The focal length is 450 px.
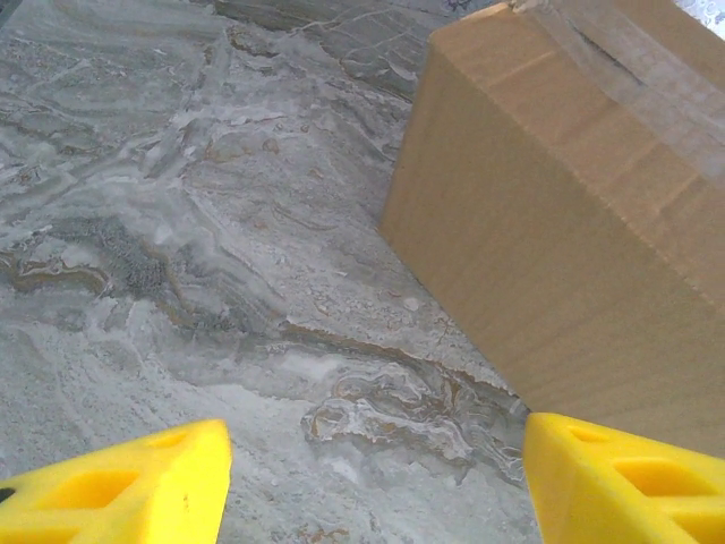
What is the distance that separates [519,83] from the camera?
18.4cm

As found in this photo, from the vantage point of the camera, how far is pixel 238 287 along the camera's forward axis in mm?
296

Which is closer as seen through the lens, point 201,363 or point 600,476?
point 600,476

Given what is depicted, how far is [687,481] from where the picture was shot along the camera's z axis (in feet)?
0.216

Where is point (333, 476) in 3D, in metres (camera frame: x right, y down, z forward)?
(-0.020, 0.117, 0.254)

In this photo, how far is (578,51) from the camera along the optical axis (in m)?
0.197

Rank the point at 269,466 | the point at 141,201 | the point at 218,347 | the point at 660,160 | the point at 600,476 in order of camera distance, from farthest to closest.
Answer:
the point at 141,201 → the point at 218,347 → the point at 269,466 → the point at 660,160 → the point at 600,476

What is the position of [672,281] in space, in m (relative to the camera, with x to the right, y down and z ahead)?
(0.109, 0.003, 0.158)

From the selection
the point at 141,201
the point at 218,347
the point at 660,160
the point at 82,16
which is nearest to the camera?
the point at 660,160

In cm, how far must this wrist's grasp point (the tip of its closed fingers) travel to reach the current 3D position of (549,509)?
3.5

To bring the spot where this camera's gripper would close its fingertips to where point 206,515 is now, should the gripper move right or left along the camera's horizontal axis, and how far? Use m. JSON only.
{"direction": "left", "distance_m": 0.031}

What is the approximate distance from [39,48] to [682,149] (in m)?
0.455

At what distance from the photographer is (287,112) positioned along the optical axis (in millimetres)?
372

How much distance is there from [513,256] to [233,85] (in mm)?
286

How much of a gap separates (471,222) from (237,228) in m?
0.169

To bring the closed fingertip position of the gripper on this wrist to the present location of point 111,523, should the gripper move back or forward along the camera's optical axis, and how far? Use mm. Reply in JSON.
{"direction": "back", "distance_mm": 37}

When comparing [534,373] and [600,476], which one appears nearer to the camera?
[600,476]

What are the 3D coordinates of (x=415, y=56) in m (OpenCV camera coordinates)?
(0.046, -0.212, 0.432)

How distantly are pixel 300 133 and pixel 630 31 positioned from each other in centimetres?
23.8

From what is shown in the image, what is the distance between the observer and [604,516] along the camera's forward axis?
0.062 metres

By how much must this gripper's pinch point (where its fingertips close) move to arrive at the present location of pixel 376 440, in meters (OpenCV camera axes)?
(0.004, 0.066, 0.174)

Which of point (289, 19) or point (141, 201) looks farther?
point (289, 19)

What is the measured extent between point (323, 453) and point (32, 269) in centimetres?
21.6

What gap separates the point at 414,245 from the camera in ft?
0.977

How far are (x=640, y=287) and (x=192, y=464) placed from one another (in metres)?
0.167

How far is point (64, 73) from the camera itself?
0.352 meters

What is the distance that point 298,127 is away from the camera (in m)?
0.367
